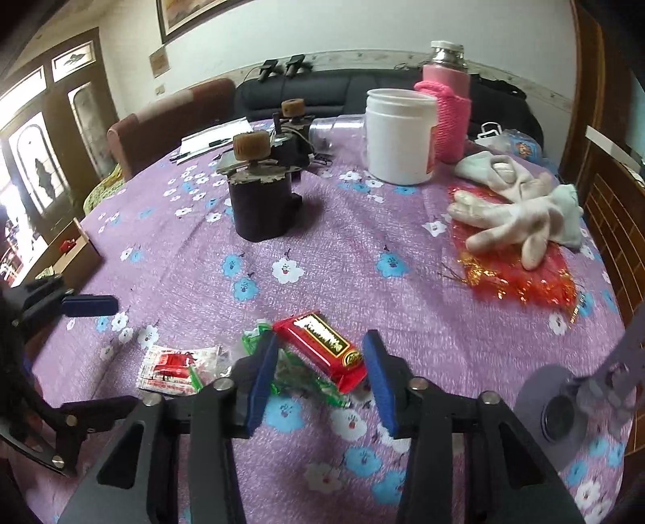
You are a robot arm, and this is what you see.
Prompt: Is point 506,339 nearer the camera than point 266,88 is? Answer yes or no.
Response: Yes

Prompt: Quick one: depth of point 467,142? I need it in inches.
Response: 12.0 inches

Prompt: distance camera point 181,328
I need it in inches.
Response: 6.5 inches

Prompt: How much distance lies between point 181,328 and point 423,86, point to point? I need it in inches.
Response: 15.2 inches

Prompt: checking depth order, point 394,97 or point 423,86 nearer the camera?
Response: Point 394,97

